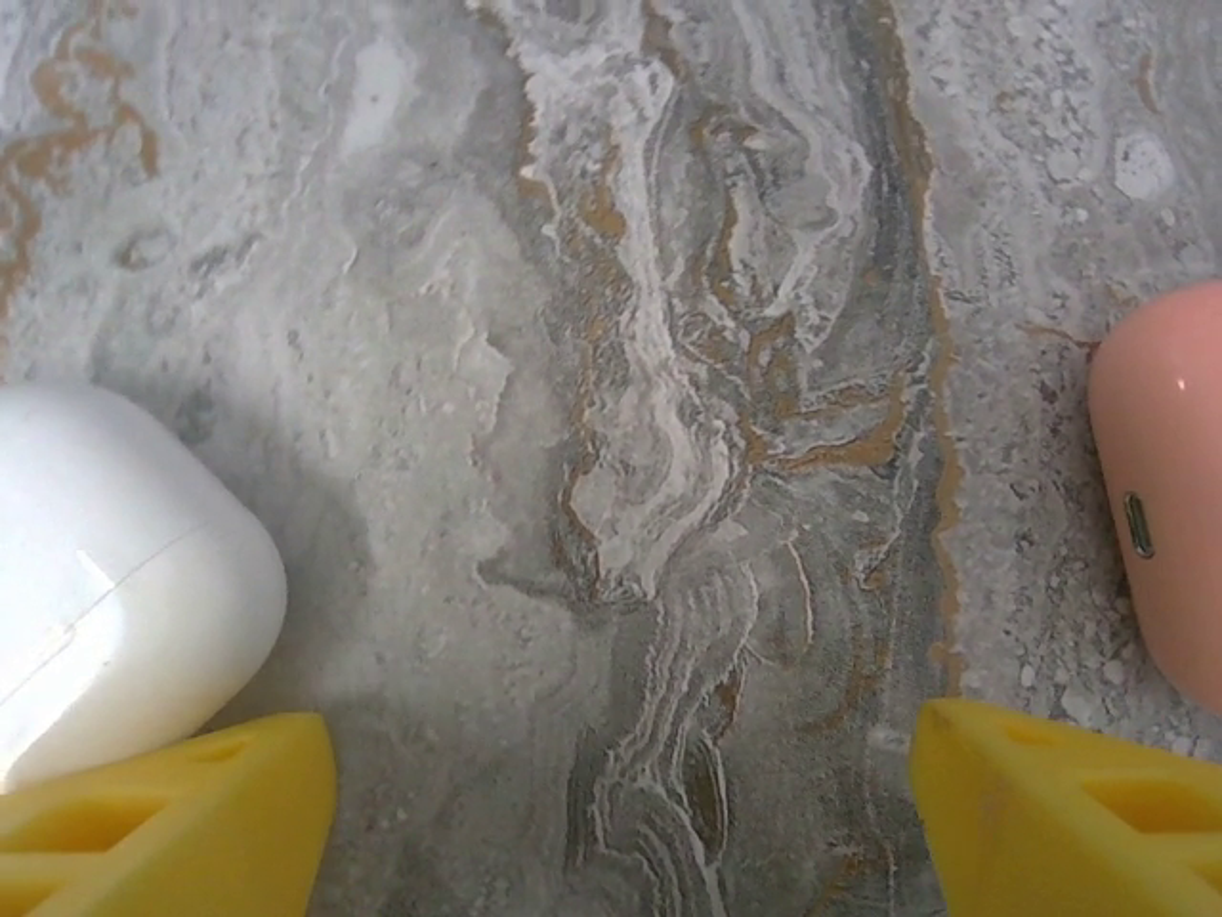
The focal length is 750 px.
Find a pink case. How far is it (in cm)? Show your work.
Pixel: (1169, 497)
Edge pixels: (1154, 300), (1154, 660)
Span in pixels = 660 - 300 = 360 px
True span ≈ 4.9 cm
Distance = focal length × true span / span in pixels = 750 × 4.9 / 360 = 10.2 cm
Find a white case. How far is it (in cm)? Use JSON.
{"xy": [115, 574], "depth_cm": 7.6}
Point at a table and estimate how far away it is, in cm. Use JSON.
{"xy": [631, 383], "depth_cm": 10.4}
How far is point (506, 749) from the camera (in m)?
0.10
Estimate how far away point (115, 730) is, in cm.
7.6
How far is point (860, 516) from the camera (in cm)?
10.6
